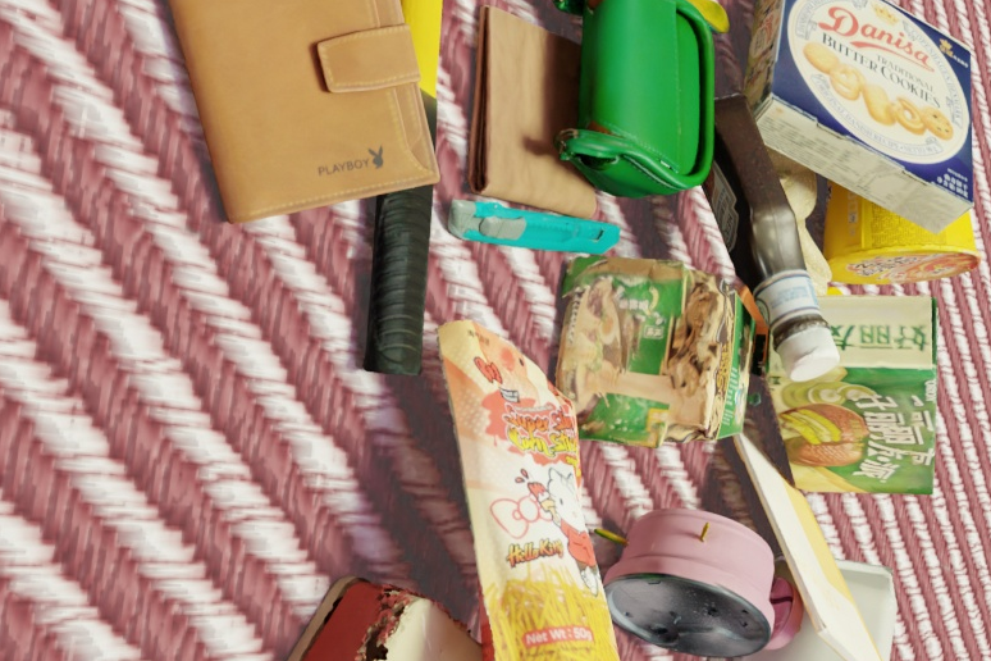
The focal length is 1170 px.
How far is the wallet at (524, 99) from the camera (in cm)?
72.7
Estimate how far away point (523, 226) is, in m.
0.721
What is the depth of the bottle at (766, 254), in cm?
77.4
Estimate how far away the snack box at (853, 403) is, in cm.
87.8
